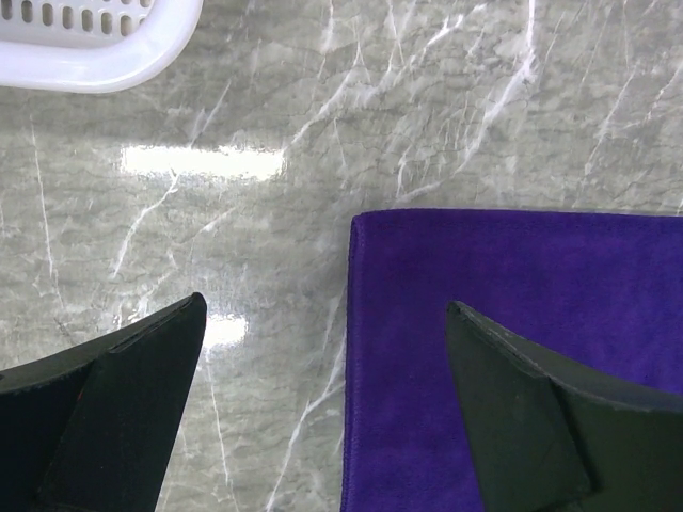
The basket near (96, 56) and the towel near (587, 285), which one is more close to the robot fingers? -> The basket.
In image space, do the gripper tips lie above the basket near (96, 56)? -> No.
